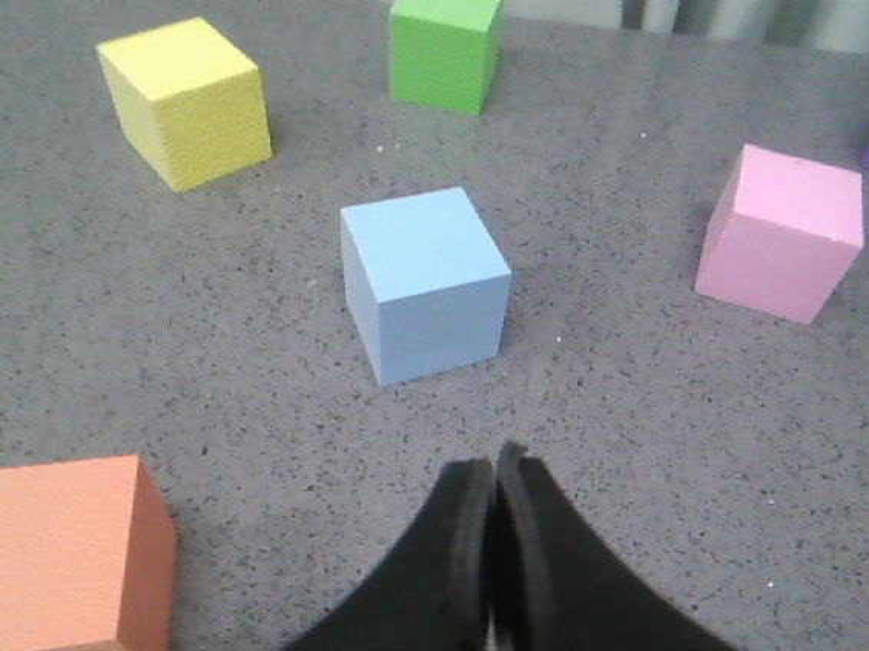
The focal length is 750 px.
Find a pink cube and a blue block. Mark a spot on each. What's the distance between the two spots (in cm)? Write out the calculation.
Pink cube: pixel (783, 241), depth ≈ 36.8 cm
Blue block: pixel (427, 277), depth ≈ 31.4 cm
Gap across the image ≈ 17.0 cm
Depth gap = 36.8 - 31.4 = 5.4 cm
Distance = √(gap across the image² + depth gap²) = √(17.0² + 5.4²) = 17.8 cm
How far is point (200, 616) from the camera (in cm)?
27.7
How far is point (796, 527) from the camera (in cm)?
32.6
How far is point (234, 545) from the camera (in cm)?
29.5
